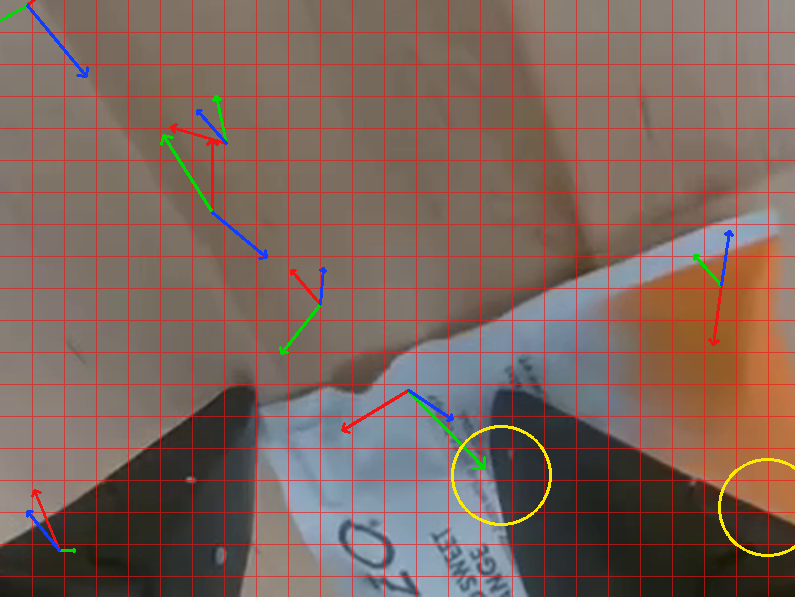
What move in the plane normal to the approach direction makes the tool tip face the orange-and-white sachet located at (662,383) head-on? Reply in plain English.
About 41 mm to the right and 6 mm up.
